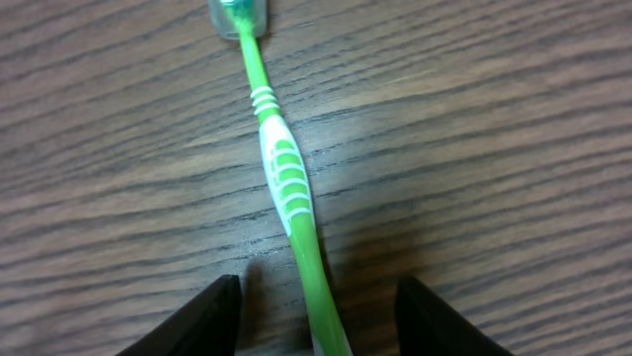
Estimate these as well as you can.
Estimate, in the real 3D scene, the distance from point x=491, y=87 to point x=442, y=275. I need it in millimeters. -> I get 68 millimeters.
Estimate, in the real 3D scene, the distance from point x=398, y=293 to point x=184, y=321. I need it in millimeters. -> I get 58 millimeters.
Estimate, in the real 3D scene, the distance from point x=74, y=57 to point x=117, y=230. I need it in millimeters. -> I get 69 millimeters.
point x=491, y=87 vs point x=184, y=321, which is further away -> Probably point x=491, y=87.
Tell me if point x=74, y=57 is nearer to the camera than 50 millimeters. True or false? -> false
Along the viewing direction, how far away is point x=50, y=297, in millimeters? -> It's about 111 millimeters away.
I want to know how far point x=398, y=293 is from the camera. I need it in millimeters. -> Approximately 92 millimeters.
